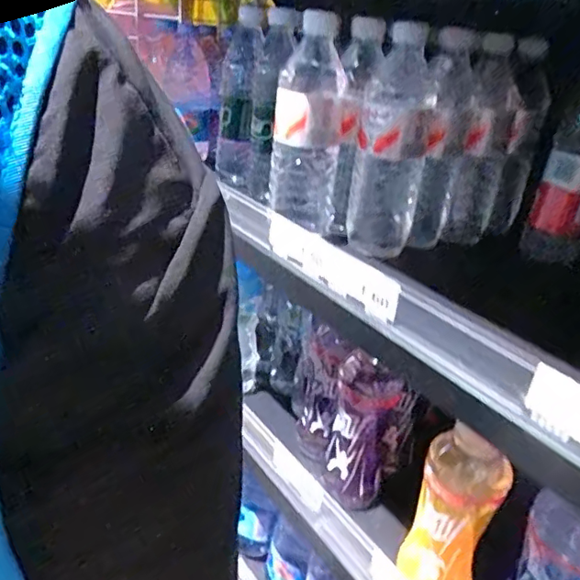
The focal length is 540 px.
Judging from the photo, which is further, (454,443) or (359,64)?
(359,64)

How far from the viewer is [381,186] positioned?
0.559 metres

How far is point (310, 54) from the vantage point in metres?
0.535

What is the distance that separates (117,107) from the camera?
0.647ft

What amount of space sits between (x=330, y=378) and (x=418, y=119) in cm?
29.5

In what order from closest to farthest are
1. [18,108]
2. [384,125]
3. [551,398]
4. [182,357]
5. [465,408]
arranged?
1. [18,108]
2. [182,357]
3. [551,398]
4. [465,408]
5. [384,125]

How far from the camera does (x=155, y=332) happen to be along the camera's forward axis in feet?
0.662

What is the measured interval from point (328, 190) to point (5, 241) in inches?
17.88

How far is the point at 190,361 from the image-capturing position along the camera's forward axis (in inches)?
8.36

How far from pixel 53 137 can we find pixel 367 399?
1.489ft

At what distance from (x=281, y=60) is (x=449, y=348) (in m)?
0.409

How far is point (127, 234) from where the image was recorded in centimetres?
19.3

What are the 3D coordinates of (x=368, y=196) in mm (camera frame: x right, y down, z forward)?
(82, -98, 570)

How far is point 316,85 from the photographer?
20.35 inches

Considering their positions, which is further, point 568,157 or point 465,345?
point 568,157

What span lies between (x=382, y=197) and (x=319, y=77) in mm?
135

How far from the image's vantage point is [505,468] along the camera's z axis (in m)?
0.456

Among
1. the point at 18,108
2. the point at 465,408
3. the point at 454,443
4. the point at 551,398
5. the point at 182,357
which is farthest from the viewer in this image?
the point at 454,443

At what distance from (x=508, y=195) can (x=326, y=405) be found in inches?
13.99

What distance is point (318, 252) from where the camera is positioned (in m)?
0.515

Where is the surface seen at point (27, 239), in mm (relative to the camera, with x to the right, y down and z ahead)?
(-87, -17, 180)

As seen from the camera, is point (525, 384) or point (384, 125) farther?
point (384, 125)

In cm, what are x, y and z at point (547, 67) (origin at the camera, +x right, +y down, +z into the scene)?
(29.6, -25.6, 62.4)
